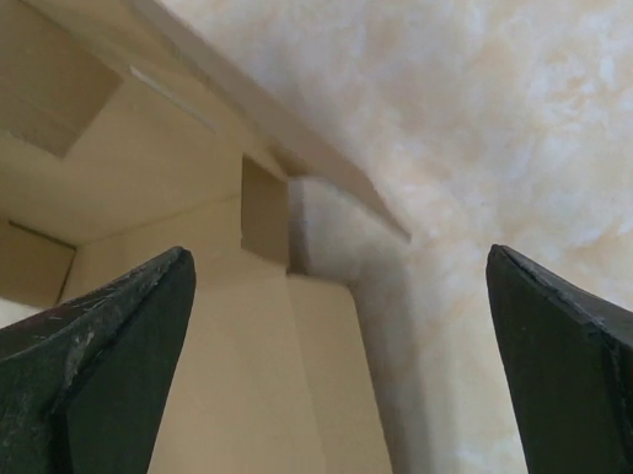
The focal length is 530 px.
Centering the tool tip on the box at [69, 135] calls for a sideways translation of 5 inches to the left.
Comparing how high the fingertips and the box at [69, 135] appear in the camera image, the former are lower.
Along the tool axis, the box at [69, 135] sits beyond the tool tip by 4 inches.
